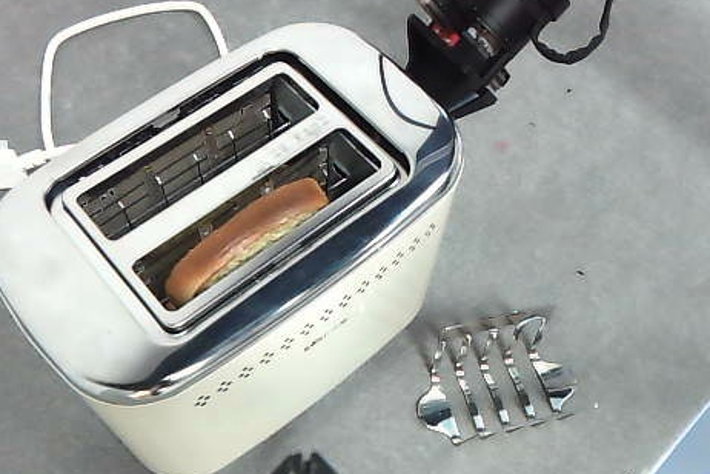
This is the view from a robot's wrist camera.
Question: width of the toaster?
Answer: about 24.7 centimetres

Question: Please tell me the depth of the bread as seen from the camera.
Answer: about 34.8 centimetres

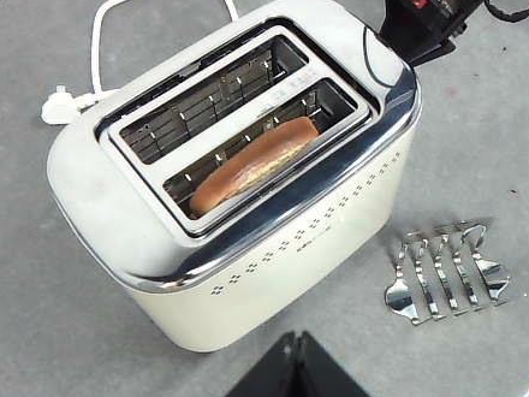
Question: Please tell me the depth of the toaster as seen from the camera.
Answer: about 33.0 centimetres

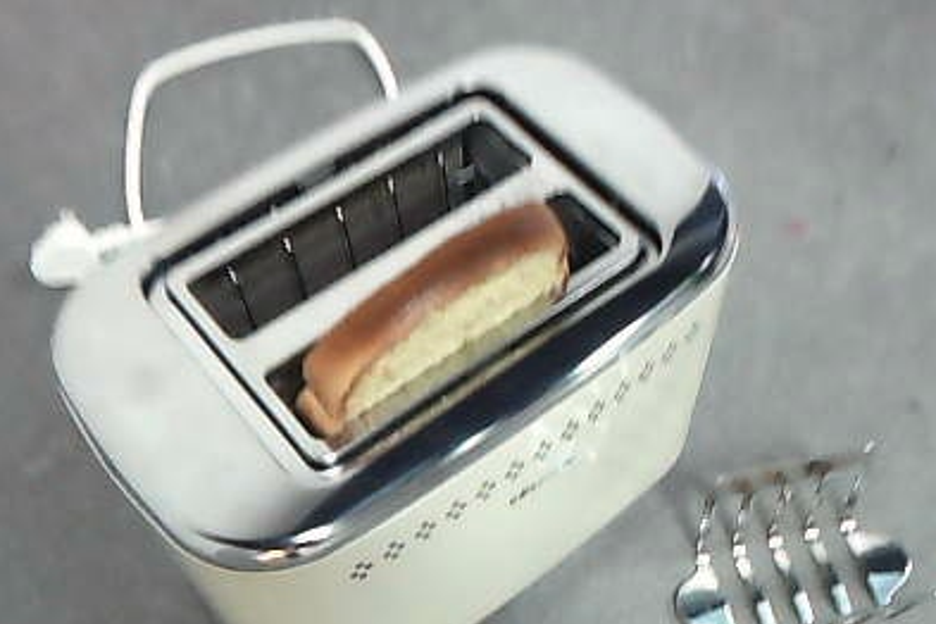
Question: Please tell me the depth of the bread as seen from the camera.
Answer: about 36.6 centimetres

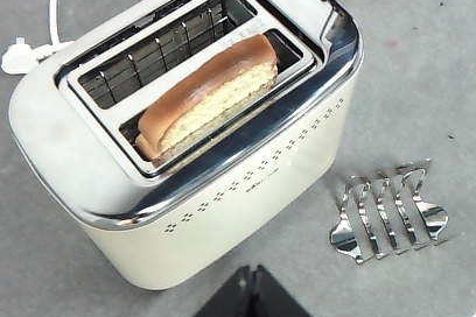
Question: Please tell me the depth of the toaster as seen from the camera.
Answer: about 34.1 centimetres

